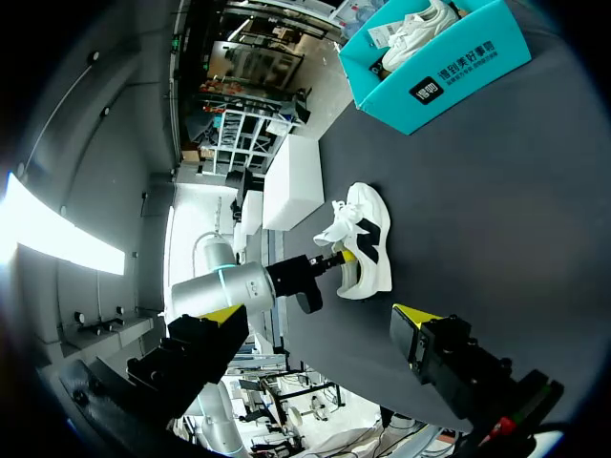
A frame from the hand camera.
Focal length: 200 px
Operator: The spot at pixel [223, 148] and the spot at pixel [419, 182]: which of them is farther from the lens?
Robot: the spot at pixel [223, 148]
Operator: Roughly how far is the shoe at [368, 253] from the spot at pixel [223, 148] in the actual scene?
Robot: ~417.7cm
Operator: Does the lid at [291, 182] appear deeper in the image than the spot at pixel [325, 69]? (yes/no)
Robot: no
